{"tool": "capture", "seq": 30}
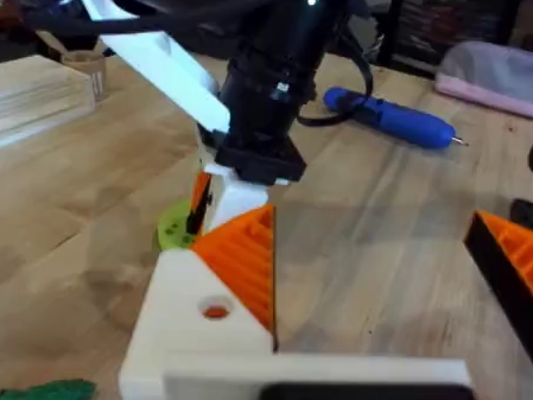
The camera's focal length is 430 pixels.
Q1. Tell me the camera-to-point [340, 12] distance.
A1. ~26.0 cm

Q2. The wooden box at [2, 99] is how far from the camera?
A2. ~53.1 cm

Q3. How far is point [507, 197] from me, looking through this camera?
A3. ~55.3 cm

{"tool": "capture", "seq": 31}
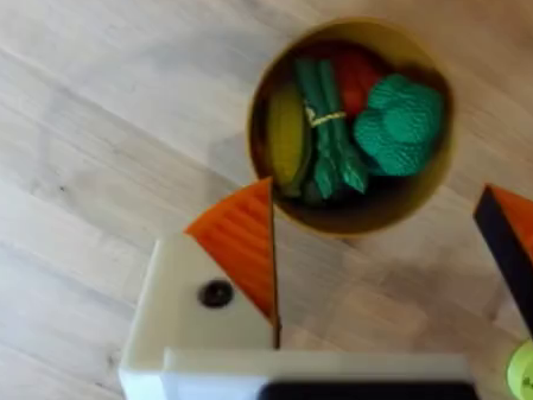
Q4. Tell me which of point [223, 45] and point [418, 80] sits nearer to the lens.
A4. point [418, 80]

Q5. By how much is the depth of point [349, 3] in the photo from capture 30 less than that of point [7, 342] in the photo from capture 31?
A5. 12.6 cm

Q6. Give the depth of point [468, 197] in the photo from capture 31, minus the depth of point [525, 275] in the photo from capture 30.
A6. 27.0 cm

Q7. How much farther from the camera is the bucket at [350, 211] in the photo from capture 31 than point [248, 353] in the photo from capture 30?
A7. 24.8 cm

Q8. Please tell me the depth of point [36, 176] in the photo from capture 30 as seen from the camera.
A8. ~48.8 cm

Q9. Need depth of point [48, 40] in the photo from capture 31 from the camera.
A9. ~36.0 cm

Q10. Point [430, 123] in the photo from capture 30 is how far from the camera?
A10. ~62.7 cm

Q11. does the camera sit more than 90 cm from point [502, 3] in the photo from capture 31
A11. no

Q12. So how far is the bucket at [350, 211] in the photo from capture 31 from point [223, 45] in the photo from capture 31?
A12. ~17.7 cm

